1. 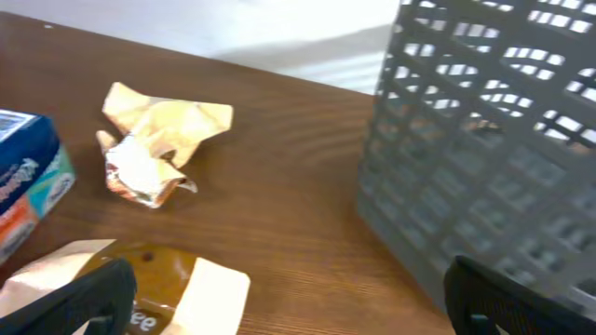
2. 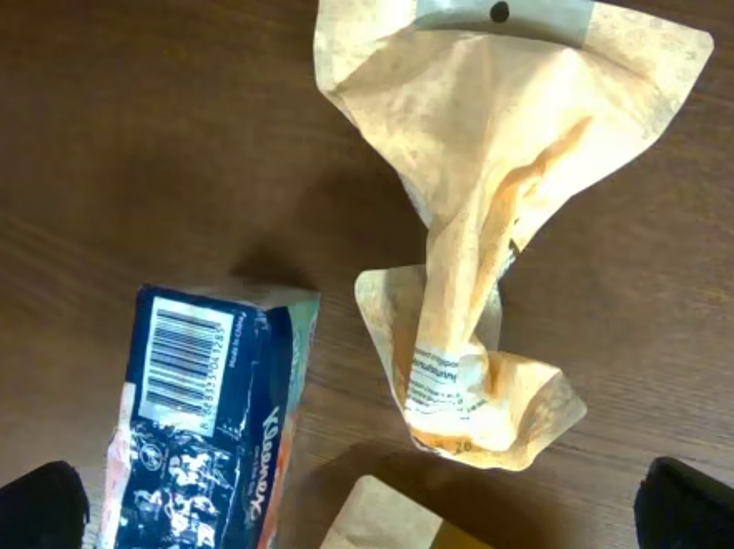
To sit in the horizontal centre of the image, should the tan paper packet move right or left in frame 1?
right
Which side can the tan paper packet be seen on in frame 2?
right
